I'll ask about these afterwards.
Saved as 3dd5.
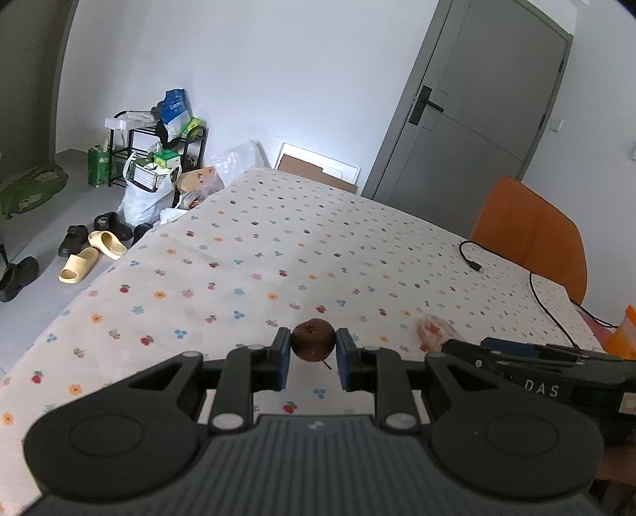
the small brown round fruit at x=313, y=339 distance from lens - 13.7 centimeters
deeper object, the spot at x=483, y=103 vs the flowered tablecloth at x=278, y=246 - The spot at x=483, y=103
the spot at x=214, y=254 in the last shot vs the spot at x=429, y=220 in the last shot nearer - The spot at x=214, y=254 in the last shot
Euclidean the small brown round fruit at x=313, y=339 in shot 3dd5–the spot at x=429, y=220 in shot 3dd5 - 170.6 centimeters
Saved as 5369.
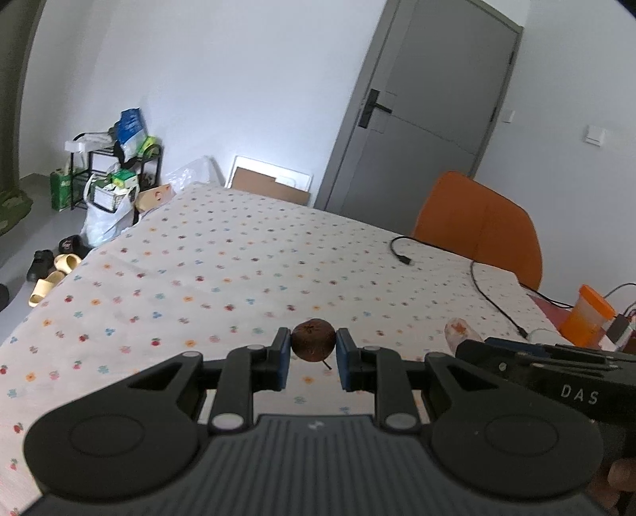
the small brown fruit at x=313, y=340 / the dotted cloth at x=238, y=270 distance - 17.5 centimeters
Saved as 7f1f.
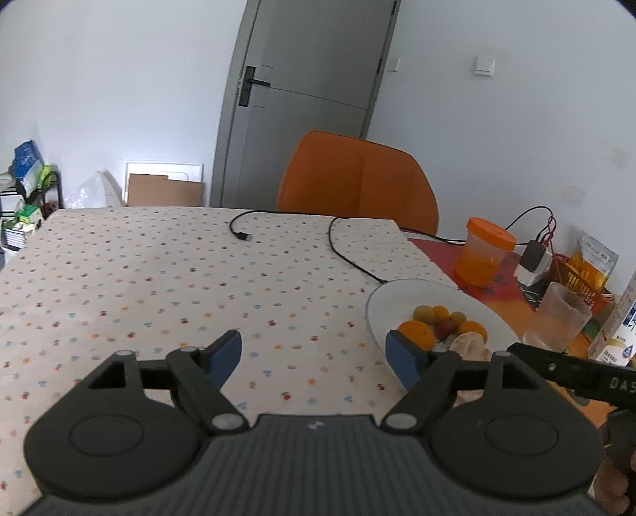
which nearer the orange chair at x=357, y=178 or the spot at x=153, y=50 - The orange chair at x=357, y=178
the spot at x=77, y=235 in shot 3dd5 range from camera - 106.2 centimeters
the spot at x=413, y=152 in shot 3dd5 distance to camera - 149.7 centimeters
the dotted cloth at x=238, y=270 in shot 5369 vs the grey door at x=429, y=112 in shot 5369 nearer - The dotted cloth
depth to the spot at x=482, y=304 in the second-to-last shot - 40.1 centimeters
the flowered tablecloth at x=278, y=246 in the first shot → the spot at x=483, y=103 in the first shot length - 165.5 centimeters
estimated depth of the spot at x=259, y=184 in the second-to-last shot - 159.9 centimeters
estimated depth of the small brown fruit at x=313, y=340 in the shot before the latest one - 13.8 centimeters
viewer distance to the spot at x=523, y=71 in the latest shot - 67.7 centimeters
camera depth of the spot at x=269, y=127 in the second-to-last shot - 151.5 centimeters
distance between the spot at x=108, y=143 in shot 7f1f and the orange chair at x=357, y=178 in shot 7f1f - 143.6 centimeters
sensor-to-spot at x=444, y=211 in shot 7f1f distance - 115.0 centimeters
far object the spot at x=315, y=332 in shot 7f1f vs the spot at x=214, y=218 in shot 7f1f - The spot at x=214, y=218 in shot 7f1f
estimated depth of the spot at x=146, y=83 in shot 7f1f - 117.1 centimeters
